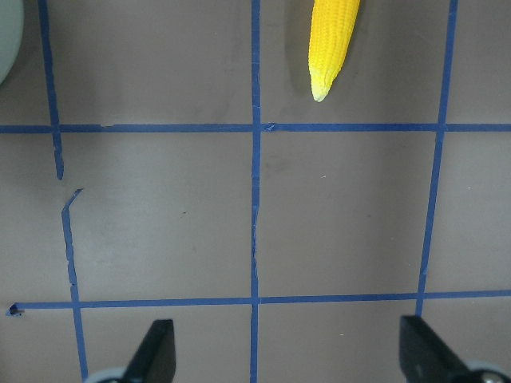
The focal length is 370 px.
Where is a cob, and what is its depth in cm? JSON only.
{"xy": [334, 16], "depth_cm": 40.2}
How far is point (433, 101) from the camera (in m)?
0.47
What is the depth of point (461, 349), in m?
0.56
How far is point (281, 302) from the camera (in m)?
0.53
